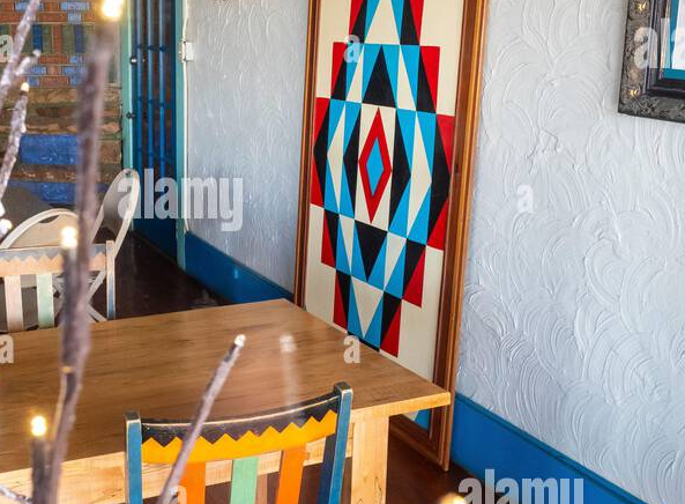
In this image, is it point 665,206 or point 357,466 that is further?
point 665,206

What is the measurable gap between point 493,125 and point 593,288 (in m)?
0.67

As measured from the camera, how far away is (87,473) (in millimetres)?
1791

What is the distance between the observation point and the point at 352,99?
12.9ft

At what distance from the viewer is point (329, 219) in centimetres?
414

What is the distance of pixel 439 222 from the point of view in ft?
11.5

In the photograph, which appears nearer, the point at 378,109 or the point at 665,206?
the point at 665,206

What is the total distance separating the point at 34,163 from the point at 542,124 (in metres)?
4.44

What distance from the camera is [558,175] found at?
9.99 ft

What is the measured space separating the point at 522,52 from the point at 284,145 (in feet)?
5.51

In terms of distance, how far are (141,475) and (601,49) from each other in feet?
6.36

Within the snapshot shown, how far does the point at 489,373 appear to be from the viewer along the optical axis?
3.38 m

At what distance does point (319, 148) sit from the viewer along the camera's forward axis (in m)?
4.18

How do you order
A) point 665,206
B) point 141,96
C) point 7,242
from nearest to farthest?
1. point 665,206
2. point 7,242
3. point 141,96

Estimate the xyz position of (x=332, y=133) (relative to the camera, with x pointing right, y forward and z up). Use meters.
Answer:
(-0.05, 4.07, 0.52)

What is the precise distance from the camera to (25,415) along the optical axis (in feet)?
6.35

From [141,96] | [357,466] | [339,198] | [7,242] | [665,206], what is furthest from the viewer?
[141,96]

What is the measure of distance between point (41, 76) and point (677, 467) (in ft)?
16.6

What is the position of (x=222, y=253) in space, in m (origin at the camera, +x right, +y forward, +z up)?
(-0.71, 5.34, -0.01)

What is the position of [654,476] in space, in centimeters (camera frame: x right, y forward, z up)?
(87, 283, -65)

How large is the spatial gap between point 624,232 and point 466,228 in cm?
67

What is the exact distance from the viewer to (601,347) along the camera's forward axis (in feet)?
9.69

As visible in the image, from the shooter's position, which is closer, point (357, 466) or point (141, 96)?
point (357, 466)
